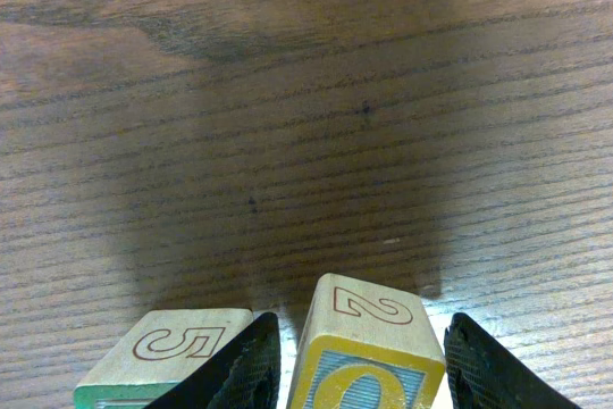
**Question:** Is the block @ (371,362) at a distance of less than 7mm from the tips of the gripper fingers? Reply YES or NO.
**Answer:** NO

